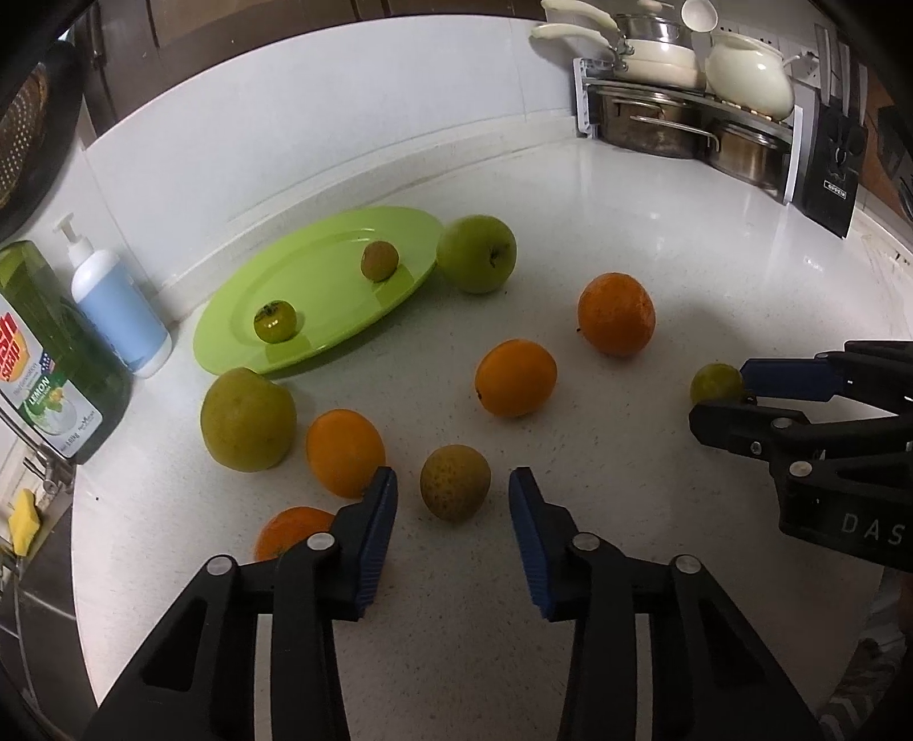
Looking at the brown speckled fruit at (378, 258) and the yellow fruit at (455, 479), what sits nearer the lens is the yellow fruit.
From the lens, the green plate at (312, 268) is about 28 cm away.
Seen from the camera, the green fruit at (477, 248) lies at a depth of 19 cm.
